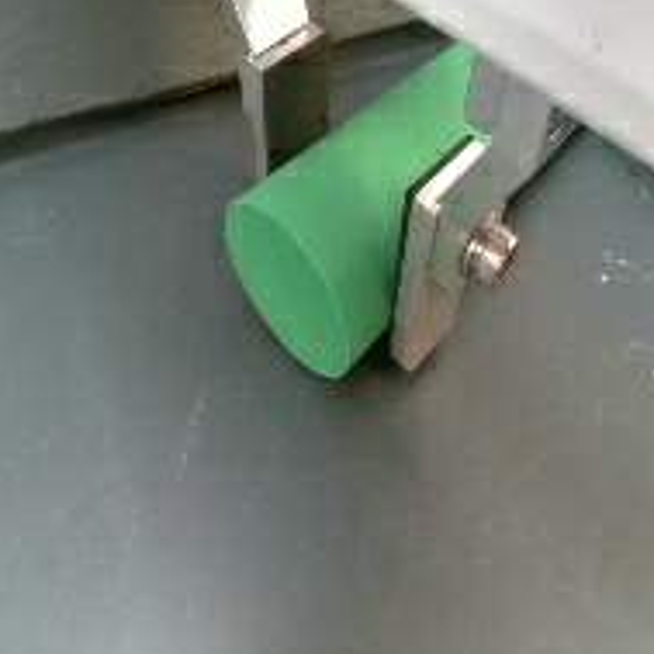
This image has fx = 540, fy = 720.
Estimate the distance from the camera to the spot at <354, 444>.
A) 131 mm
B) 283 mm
A

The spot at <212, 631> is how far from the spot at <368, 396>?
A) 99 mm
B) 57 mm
B

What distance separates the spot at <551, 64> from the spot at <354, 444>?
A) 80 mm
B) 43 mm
A

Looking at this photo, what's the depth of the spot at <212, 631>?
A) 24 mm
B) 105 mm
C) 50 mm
B

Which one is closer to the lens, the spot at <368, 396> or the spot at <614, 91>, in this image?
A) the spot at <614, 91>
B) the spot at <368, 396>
A

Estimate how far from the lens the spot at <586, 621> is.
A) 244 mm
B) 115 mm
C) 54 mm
B

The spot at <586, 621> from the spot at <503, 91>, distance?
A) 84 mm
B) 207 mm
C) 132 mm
A

